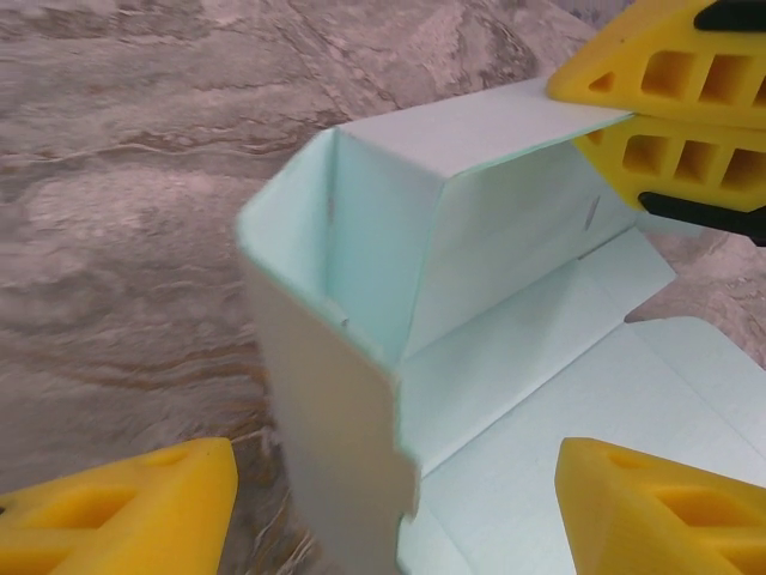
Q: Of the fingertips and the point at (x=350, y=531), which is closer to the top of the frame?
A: the fingertips
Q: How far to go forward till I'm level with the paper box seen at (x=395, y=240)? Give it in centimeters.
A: 2.7 centimeters
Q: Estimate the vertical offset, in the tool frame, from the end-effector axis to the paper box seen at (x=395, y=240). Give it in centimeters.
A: up 3.7 centimeters
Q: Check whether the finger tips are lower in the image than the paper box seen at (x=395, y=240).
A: yes
